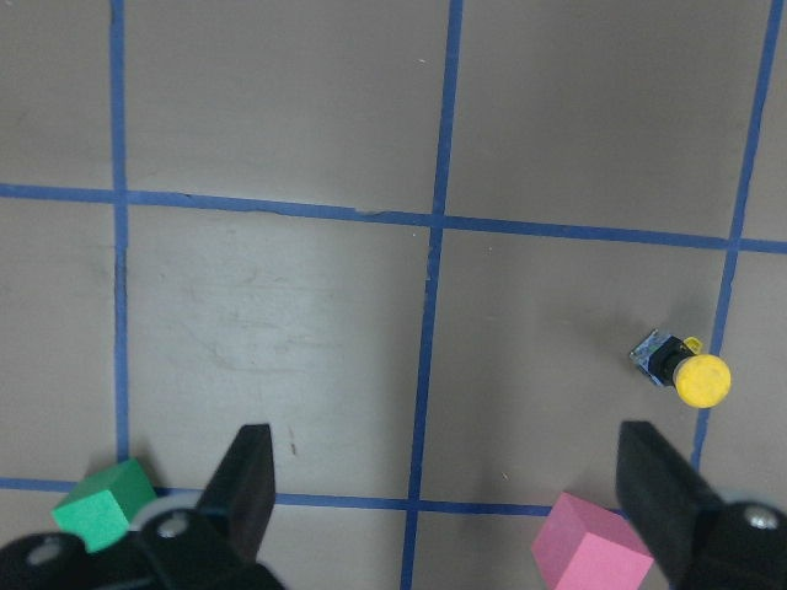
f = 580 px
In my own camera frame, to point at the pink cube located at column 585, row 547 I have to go down.
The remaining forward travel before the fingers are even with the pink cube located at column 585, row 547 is 23.7 centimeters.
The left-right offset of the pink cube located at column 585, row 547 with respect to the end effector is 12.0 centimeters right.
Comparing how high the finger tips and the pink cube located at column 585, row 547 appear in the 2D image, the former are higher.
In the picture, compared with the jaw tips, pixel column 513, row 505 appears lower.
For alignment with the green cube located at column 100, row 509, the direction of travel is left.
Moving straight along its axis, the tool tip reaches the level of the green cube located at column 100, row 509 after 22.3 centimeters.
